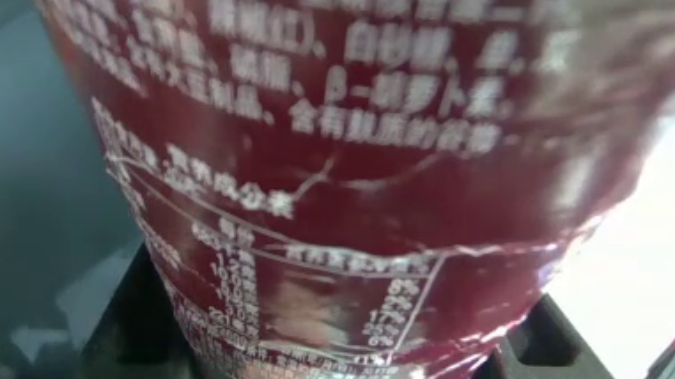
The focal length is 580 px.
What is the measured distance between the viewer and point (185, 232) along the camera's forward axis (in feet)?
0.187

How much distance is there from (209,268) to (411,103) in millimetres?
30

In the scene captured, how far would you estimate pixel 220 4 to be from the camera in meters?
0.037

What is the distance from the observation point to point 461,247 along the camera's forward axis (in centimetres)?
5.3

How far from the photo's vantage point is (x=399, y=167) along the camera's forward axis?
0.045m

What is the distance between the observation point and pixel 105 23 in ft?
0.138

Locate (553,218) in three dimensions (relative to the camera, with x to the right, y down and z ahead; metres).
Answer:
(0.018, 0.003, 0.052)

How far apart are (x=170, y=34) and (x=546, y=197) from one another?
0.105 ft

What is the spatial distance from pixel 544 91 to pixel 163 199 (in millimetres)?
34

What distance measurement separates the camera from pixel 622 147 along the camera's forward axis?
46mm

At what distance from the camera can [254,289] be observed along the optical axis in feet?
0.195

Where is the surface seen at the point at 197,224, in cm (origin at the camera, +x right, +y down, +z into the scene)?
(-1.3, 0.3, 5.4)

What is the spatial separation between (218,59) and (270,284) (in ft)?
0.085

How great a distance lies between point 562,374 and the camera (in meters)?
0.082

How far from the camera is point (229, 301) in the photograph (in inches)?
2.48

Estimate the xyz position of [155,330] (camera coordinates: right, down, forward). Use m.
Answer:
(-0.028, 0.021, 0.084)
